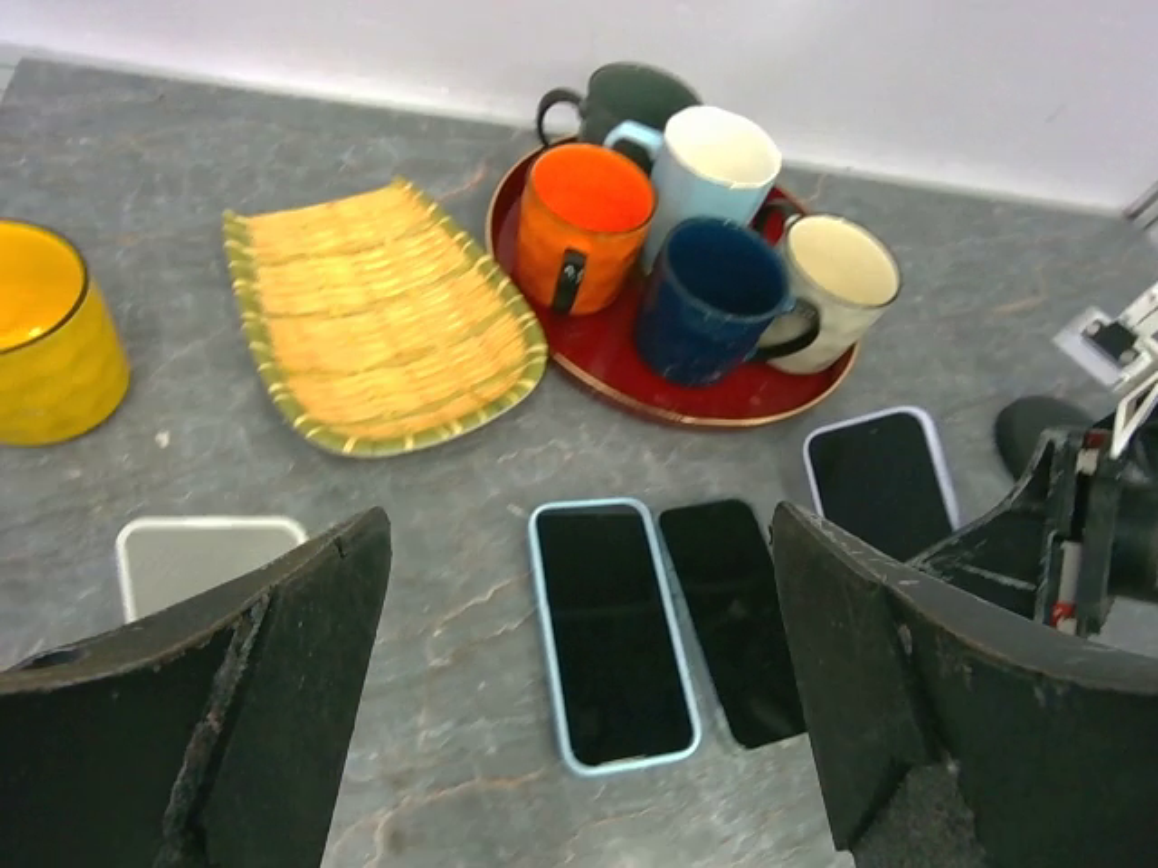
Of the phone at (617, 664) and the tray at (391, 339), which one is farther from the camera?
The tray

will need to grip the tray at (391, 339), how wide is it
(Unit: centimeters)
Around 16.6 centimeters

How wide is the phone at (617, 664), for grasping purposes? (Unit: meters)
Around 0.075 meters

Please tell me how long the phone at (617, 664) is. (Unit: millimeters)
Around 148 millimeters

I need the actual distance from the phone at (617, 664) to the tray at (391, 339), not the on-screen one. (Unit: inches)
Around 9.8 inches

